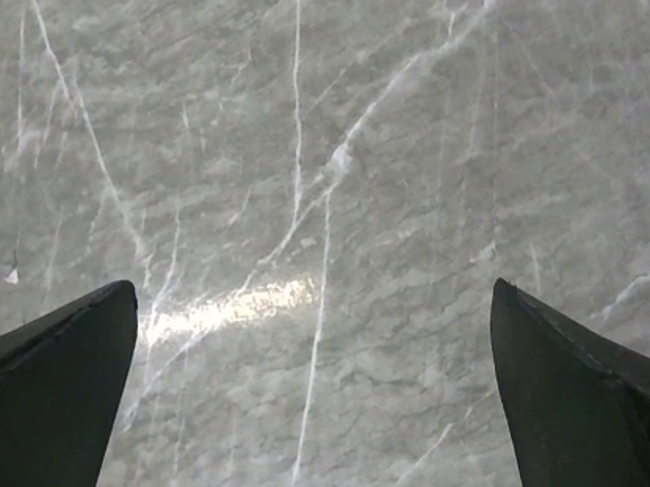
[INFO] closer to camera (the surface at 241,310 vs the surface at 60,398): The surface at 60,398.
[INFO] line length the surface at 187,393 to the surface at 241,310: 61 millimeters.
[INFO] distance from camera to the surface at 451,220: 362 millimeters.
[INFO] more distant of the surface at 187,393 / the surface at 97,351: The surface at 187,393.
[INFO] viewer distance to the surface at 157,245: 395 millimeters.
